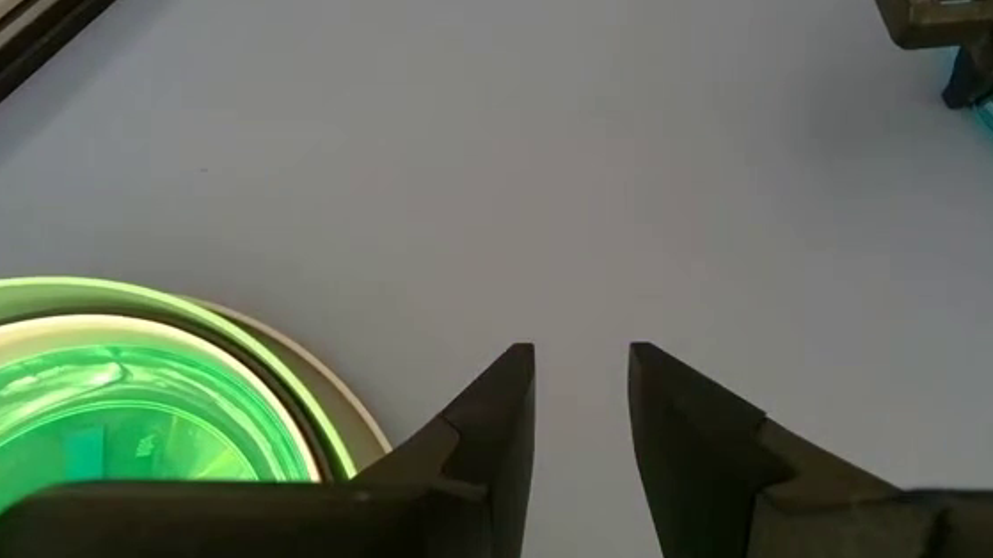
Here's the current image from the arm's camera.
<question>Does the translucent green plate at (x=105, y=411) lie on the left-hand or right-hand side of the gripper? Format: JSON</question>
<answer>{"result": "left"}</answer>
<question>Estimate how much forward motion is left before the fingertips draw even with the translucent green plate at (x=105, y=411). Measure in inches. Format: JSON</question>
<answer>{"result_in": 3.0}</answer>
